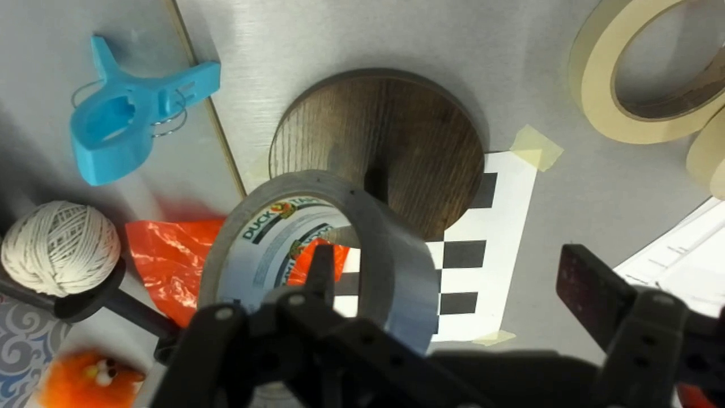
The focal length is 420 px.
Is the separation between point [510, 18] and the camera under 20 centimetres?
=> no
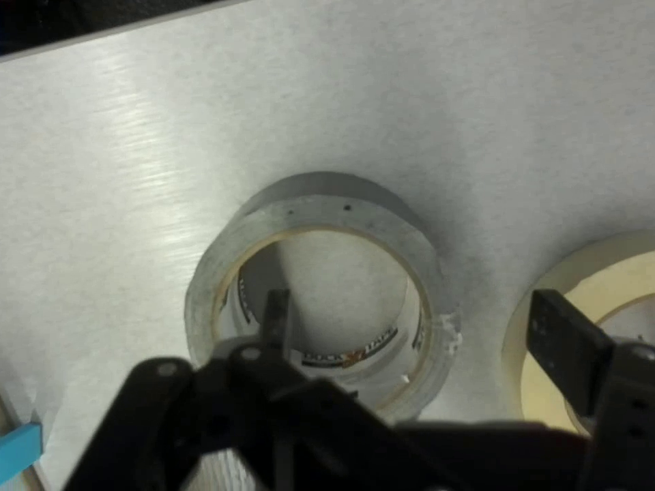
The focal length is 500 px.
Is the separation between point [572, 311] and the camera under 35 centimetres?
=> yes
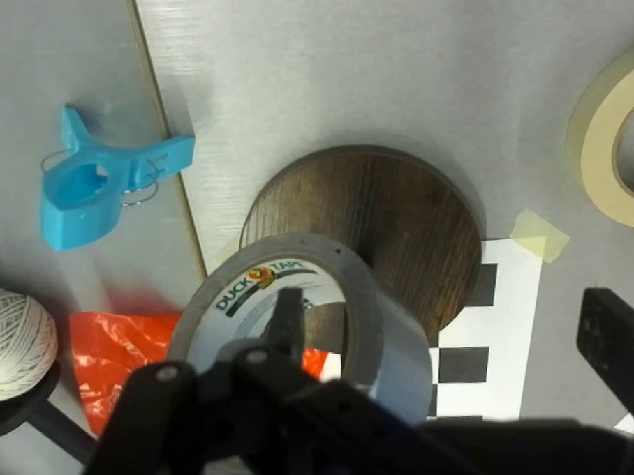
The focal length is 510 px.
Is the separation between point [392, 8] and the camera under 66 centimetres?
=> yes
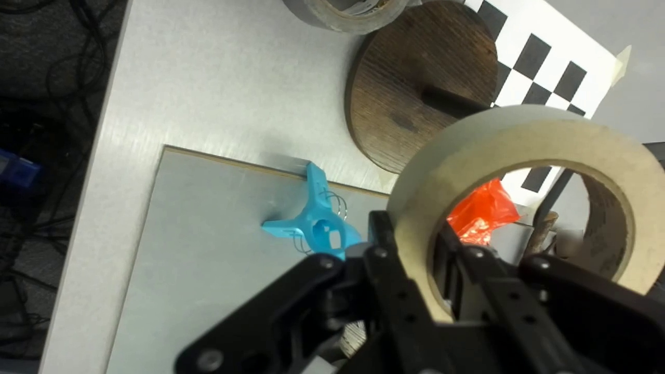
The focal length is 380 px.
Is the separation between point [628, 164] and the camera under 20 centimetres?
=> yes
